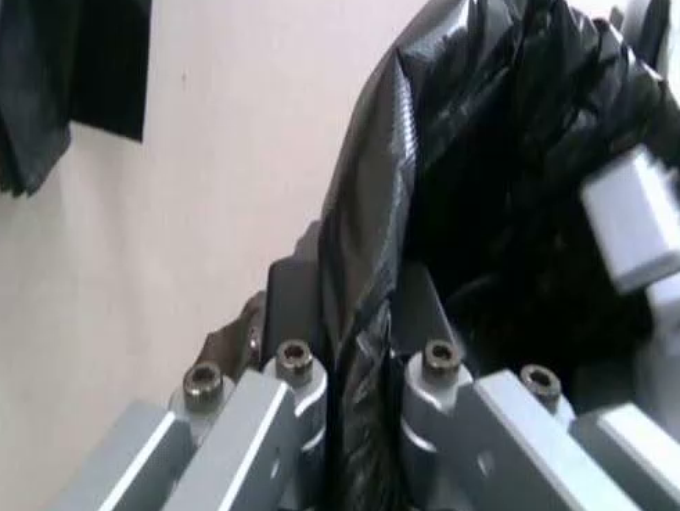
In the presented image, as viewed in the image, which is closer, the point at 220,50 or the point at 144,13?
the point at 144,13

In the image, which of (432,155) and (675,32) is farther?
(675,32)

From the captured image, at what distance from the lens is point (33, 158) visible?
0.953ft

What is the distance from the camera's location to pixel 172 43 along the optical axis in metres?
0.432

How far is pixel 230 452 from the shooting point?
0.227 feet

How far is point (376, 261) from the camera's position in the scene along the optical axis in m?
0.102

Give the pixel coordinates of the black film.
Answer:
(366, 371)

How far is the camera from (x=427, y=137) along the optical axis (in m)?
0.141

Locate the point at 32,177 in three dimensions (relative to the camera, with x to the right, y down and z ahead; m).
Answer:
(-0.212, -0.040, 0.288)

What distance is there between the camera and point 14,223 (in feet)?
1.195

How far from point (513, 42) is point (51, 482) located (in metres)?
0.533

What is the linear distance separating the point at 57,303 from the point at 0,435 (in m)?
0.109

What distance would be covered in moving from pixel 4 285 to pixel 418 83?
40.8 centimetres

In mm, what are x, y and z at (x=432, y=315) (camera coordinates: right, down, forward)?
(21, 10, 106)

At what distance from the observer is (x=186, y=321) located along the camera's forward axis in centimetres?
54.1

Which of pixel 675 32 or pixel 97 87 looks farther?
pixel 675 32

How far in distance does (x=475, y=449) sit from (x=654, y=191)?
14.1cm

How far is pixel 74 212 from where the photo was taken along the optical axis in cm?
40.1
